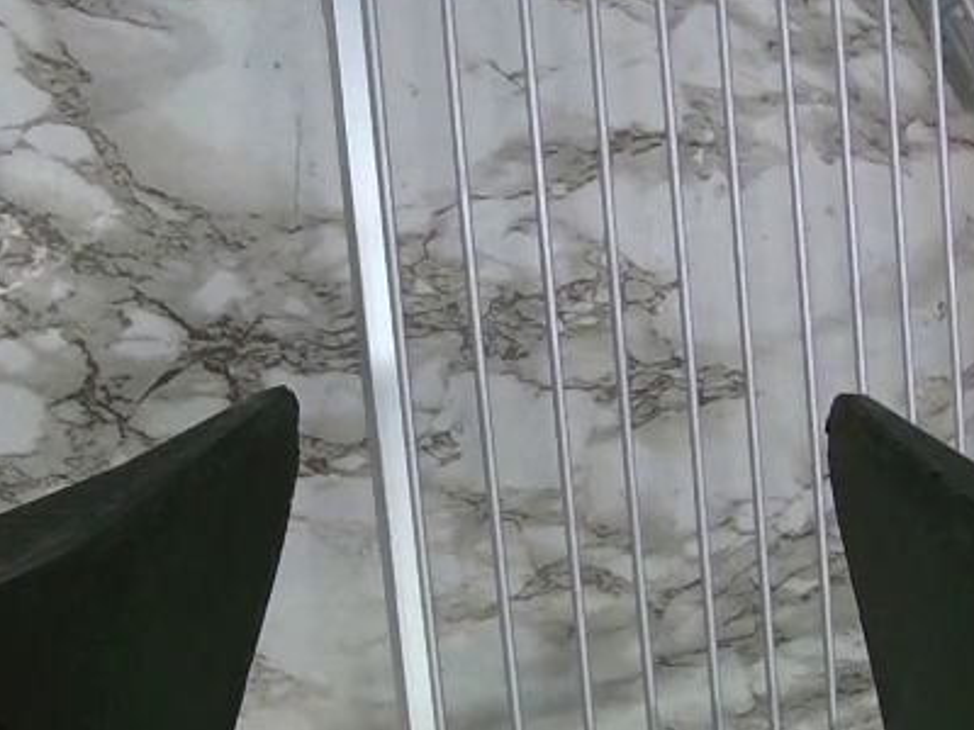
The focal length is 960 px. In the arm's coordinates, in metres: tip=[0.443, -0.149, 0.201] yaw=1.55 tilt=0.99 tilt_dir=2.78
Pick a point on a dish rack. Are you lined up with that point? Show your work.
Dish rack: pixel (675, 195)
Spot straight below the gripper: (402, 382)
Error right in the picture ≈ 0.120 m
Error up in the picture ≈ 0.061 m
Picture right, in the arm's axes = (cos(yaw), sin(yaw)) = (cos(1.55), sin(1.55)) = (0.021, 1.000)
Picture up, in the arm's axes = (-sin(yaw), cos(yaw)) = (-1.000, 0.021)
Move = error right × picture right + error up × picture up = 0.120 × (0.021, 1.000) + 0.061 × (-1.000, 0.021) = (-0.058, 0.121) m
Goal = tip + move = (0.443, -0.149) + (-0.058, 0.121) = (0.385, -0.028) m
Length of the move = √((-0.058)² + 0.121²) = 0.134 m
Lined up (within 0.02 m)? 0.134 ≥ 0.02, so no
